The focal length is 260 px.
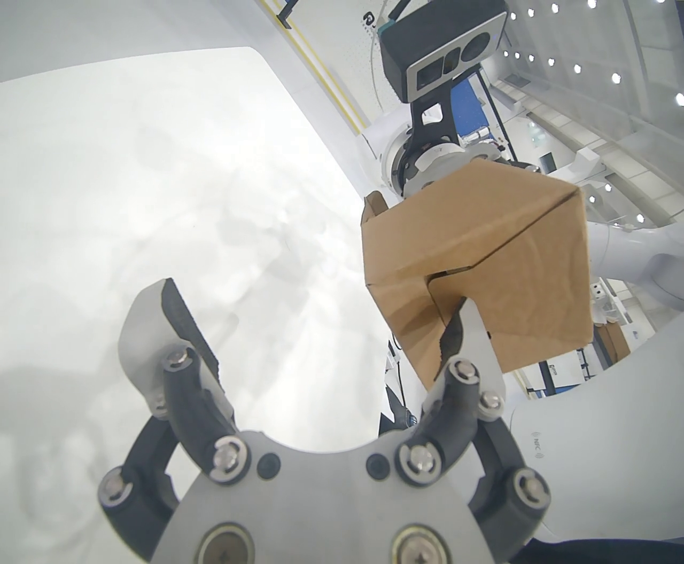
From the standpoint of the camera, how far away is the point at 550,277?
97 mm

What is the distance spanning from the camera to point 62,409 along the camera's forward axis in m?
0.155

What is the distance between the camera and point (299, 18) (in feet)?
7.361

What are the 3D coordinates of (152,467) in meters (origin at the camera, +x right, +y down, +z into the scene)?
(-0.050, 0.052, 0.069)

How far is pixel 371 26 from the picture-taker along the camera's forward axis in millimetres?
2116

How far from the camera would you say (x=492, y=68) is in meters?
4.776

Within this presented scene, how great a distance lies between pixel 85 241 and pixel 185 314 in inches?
7.11

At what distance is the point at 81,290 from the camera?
0.608ft

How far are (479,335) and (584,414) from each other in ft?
1.360

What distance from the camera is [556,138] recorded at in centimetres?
444.8

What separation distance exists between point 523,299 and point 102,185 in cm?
32.2

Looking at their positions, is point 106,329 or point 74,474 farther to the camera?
point 106,329

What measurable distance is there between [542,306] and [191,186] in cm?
33.5

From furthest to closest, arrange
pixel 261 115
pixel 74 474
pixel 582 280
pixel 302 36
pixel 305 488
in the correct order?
pixel 302 36, pixel 261 115, pixel 74 474, pixel 582 280, pixel 305 488

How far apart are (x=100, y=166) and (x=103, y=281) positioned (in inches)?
4.42

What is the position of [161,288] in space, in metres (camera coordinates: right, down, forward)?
(-0.063, 0.001, 0.096)

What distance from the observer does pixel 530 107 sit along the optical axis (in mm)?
4643

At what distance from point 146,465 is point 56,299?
0.182 meters

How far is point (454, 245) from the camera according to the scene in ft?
0.316

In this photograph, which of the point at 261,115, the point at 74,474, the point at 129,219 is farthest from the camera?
the point at 261,115

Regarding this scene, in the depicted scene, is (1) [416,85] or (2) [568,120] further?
(2) [568,120]

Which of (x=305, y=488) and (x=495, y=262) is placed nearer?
(x=305, y=488)

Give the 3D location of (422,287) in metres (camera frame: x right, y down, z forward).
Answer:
(0.040, 0.000, 0.107)
